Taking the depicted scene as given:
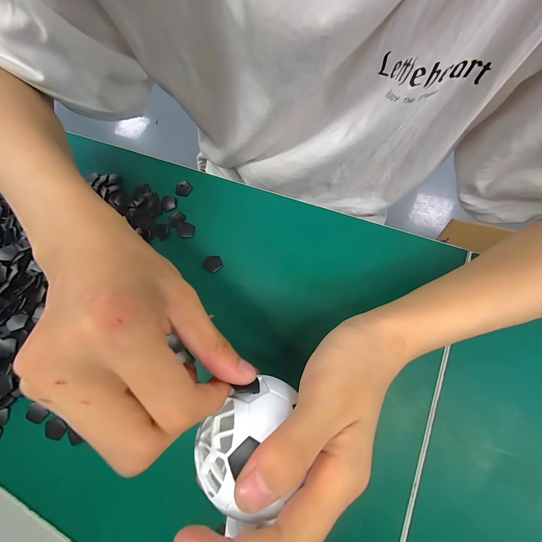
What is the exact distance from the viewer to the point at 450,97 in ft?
0.588

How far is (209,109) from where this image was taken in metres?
0.291

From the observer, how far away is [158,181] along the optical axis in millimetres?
297

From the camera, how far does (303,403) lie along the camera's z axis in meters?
0.114

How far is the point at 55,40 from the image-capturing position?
19.0 cm

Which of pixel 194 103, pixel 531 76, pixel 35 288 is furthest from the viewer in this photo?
pixel 194 103

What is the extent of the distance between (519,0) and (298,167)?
17.1 cm

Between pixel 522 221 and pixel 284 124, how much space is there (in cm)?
25.3

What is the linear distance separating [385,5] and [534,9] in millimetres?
75

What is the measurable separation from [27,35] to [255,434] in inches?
12.28

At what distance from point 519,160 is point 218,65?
27.9 cm

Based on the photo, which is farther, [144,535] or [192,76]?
[192,76]

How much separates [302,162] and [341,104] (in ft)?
0.198

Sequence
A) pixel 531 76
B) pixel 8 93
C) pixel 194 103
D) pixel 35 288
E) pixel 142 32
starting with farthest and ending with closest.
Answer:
pixel 194 103, pixel 35 288, pixel 142 32, pixel 8 93, pixel 531 76

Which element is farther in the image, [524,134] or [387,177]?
[387,177]

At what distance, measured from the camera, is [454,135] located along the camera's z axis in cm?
19.6

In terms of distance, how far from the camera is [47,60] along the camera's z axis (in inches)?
7.82

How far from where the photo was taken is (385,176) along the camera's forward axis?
0.261m

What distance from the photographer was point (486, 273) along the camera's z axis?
0.544 ft

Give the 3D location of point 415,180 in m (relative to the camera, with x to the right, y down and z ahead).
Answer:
(0.142, -0.089, 0.245)

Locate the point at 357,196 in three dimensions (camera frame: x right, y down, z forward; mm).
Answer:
(103, -89, 296)

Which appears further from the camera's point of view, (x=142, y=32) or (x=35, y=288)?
(x=35, y=288)

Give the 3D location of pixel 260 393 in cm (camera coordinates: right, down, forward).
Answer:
(-0.5, 6.3, 12.8)
